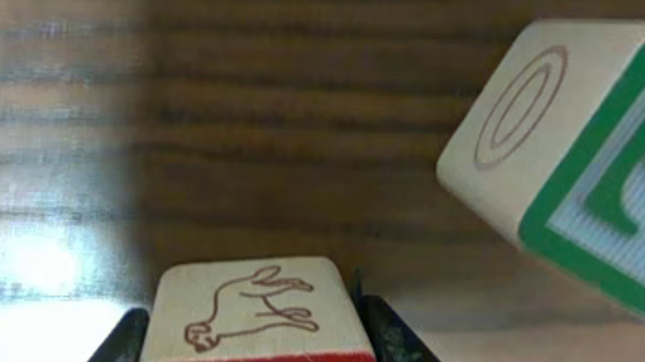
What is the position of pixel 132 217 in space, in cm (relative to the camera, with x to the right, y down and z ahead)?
(-3.2, 0.6, 9.9)

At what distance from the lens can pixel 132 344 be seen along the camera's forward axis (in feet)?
0.26

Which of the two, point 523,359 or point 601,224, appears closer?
point 601,224

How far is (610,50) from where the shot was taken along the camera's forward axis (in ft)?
0.25

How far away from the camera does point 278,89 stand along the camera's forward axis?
0.10 m

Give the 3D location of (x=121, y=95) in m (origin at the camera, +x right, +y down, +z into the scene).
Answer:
(-0.033, -0.014, 0.093)

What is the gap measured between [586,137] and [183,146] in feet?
0.19

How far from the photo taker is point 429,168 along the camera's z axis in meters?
0.10

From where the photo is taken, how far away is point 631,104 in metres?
0.07

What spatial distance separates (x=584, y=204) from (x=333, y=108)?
40 millimetres

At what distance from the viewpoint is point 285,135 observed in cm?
9.9

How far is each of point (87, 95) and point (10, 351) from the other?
1.93 inches

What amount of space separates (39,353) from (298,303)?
0.167 feet

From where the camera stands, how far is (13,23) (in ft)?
0.29

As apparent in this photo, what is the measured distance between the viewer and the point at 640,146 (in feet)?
0.24

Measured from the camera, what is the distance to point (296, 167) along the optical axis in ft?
0.33

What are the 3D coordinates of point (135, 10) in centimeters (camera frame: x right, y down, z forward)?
(-2.9, -2.7, 9.0)

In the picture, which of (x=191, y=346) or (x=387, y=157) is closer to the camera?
(x=191, y=346)

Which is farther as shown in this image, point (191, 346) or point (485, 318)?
point (485, 318)

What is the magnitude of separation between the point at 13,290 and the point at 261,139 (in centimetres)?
5.1
